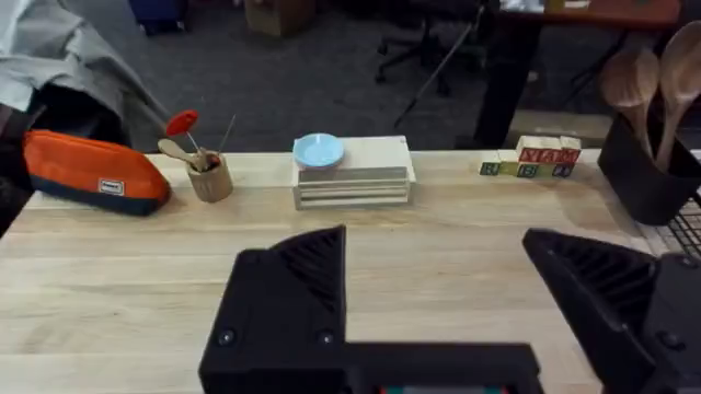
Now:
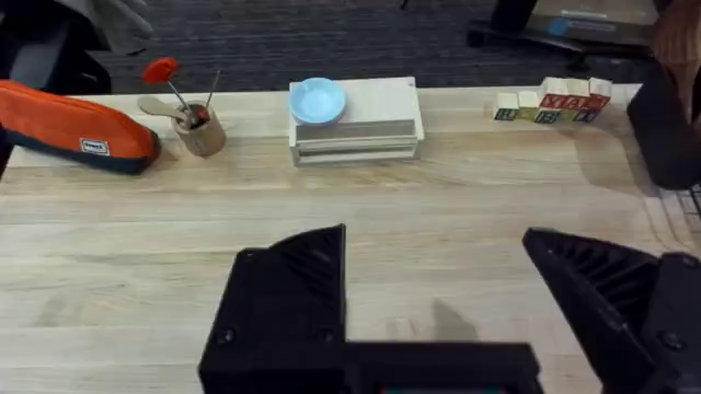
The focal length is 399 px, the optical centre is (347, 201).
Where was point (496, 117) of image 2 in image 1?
[481, 172]
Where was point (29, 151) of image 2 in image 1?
[47, 197]
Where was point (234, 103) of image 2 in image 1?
[243, 160]
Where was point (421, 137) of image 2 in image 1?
[412, 180]
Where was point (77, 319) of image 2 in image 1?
[62, 346]
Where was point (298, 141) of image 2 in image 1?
[300, 183]
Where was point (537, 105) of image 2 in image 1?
[516, 160]
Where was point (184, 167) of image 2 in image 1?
[191, 211]
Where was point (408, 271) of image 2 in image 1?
[405, 302]
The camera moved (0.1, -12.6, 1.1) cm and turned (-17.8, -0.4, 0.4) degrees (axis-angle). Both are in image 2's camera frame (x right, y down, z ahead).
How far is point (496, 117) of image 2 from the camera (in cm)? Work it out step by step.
Same point in image 1: (481, 172)
Lens distortion: small
Without the rotation = (481, 172) rotated by (17.8, 0.4, -0.4) degrees = (494, 39)
Parallax in y = 39 - 117 = -78 px
Pixels from centre = 39 - 201 = -162 px
Depth = (focal length · move down - pixels from centre · move ahead) / parallax = (399 · (-12.6) - (-162) · 1.1) / (-78) = (-5027.4 - (-178.2)) / (-78) = -4849.2 / (-78) = 62.2 cm
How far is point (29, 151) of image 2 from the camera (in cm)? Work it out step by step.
Same point in image 1: (47, 197)
Lens distortion: small
Without the rotation = (47, 197) rotated by (17.8, 0.4, -0.4) degrees = (35, 71)
Parallax in y = 71 - 151 = -80 px
Pixels from centre = 71 - 201 = -130 px
Depth = (focal length · move down - pixels from centre · move ahead) / parallax = (399 · (-12.6) - (-130) · 1.1) / (-80) = (-5027.4 - (-143)) / (-80) = -4884.4 / (-80) = 61.1 cm
